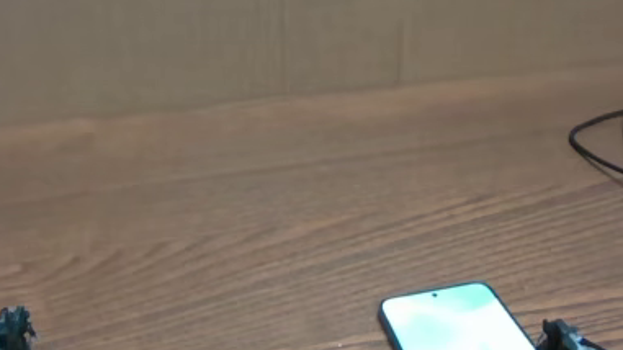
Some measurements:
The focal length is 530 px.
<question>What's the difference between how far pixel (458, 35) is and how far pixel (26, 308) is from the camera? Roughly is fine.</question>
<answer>Roughly 13 inches</answer>
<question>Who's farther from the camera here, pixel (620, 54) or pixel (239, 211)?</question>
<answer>Pixel (620, 54)</answer>
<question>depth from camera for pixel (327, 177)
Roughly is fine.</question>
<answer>Roughly 19 inches</answer>
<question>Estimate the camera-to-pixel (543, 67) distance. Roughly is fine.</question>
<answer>Roughly 28 inches</answer>
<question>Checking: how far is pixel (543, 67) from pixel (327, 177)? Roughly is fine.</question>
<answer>Roughly 16 inches</answer>
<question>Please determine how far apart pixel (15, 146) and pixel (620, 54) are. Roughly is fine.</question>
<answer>Roughly 30 inches</answer>
